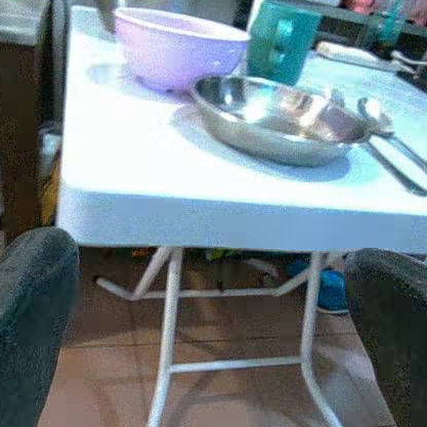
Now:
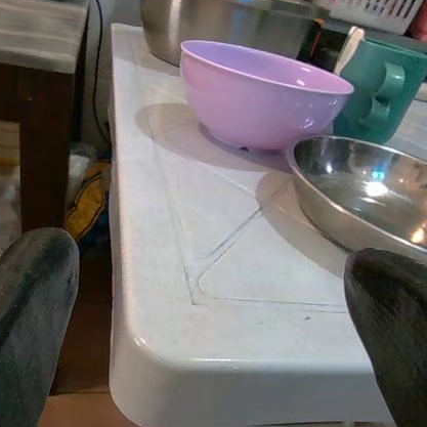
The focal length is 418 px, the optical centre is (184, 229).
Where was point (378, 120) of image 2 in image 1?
[275, 65]
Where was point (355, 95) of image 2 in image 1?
[258, 45]
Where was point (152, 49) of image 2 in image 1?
[104, 25]
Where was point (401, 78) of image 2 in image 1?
[289, 29]
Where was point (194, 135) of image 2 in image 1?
[131, 83]
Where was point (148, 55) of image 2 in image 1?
[102, 31]
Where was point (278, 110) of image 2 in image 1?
[187, 54]
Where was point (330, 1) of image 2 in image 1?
out of view
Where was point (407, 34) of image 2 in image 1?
[341, 6]
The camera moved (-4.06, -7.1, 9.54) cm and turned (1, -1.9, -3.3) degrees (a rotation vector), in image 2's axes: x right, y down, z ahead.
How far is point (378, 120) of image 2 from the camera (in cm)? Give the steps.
In image 1: (275, 65)
Lens distortion: small
Corrected for the turn = (275, 65) rotated by (-1, 1.9, 3.3) degrees = (298, 78)
Disparity in x = 298 - 378 = -80 px
Pixels from centre = 298 - 184 = 114 px
Depth = (focal length * move right - pixels from centre * move ahead) / disparity = (418 * (-4.06) - 114 * 9.54) / (-80) = (-1697.08 - 1087.56) / (-80) = -2784.64 / (-80) = 34.8 cm
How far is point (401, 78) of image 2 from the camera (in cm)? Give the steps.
In image 1: (289, 29)
Lens distortion: small
Corrected for the turn = (289, 29) rotated by (-1, 1.9, 3.3) degrees = (314, 43)
Disparity in x = 314 - 401 = -87 px
Pixels from centre = 314 - 184 = 130 px
Depth = (focal length * move right - pixels from centre * move ahead) / disparity = (418 * (-4.06) - 130 * 9.54) / (-87) = (-1697.08 - 1240.2) / (-87) = -2937.28 / (-87) = 33.8 cm
